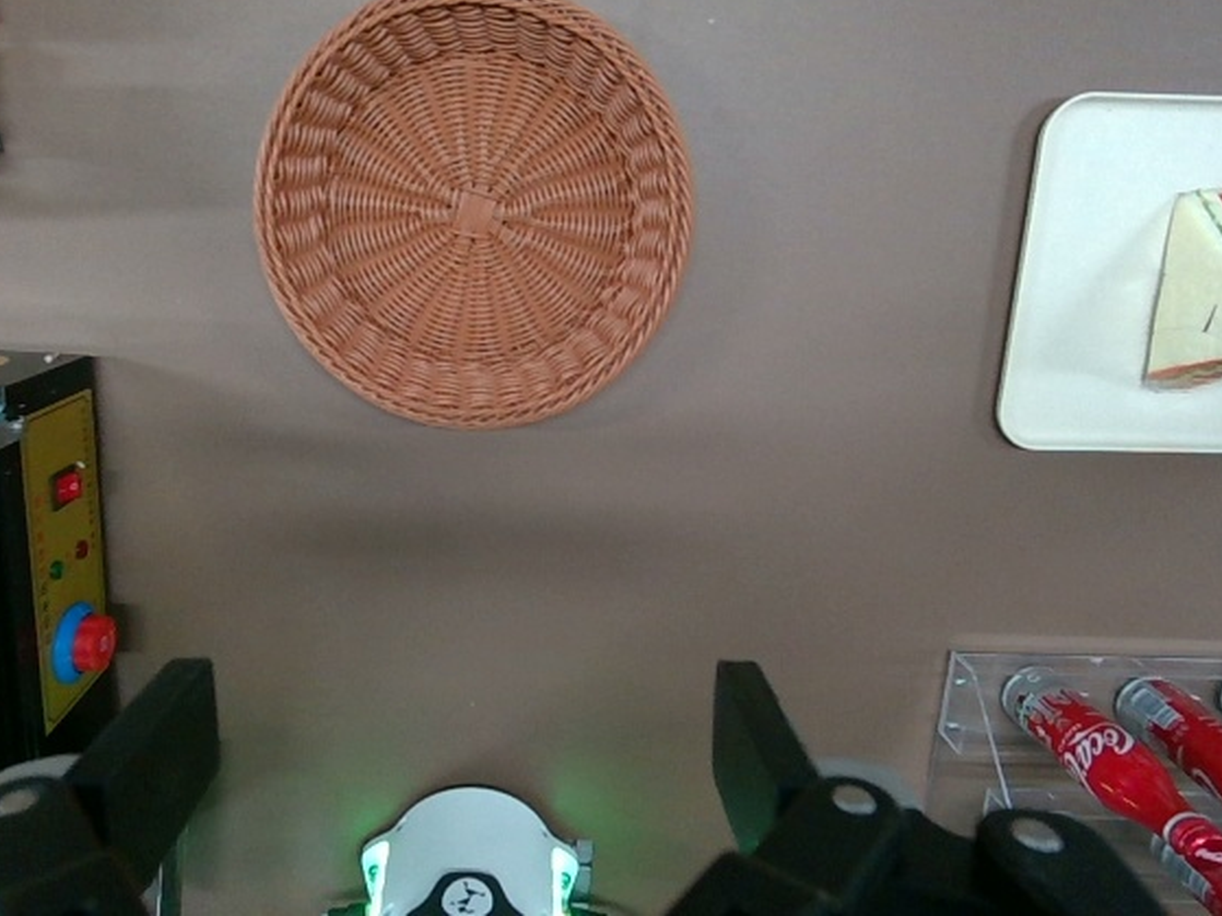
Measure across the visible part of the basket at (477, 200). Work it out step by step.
Physical span ≈ 28.9 cm
Edge pixels: (256, 203), (691, 203)
Span in pixels = 691 − 256 = 435 px
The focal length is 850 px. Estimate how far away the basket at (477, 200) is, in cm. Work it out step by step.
Depth = focal length × physical span ÷ span in pixels = 850 × 28.9 ÷ 435 = 56.5 cm
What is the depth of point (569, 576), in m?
0.69
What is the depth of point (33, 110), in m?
0.60
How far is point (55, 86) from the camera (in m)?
0.59
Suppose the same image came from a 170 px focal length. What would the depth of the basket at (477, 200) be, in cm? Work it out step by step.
Depth = focal length × physical span ÷ span in pixels = 170 × 28.9 ÷ 435 = 11.3 cm
